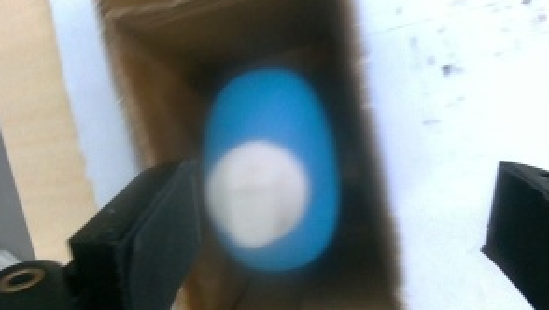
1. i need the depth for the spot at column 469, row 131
About 30.2 centimeters.
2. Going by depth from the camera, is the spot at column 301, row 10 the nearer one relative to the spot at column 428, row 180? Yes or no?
Yes.
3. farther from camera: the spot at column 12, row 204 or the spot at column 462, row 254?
The spot at column 12, row 204.
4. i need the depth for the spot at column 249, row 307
About 21.6 centimeters.
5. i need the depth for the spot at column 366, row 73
About 31.6 centimeters.
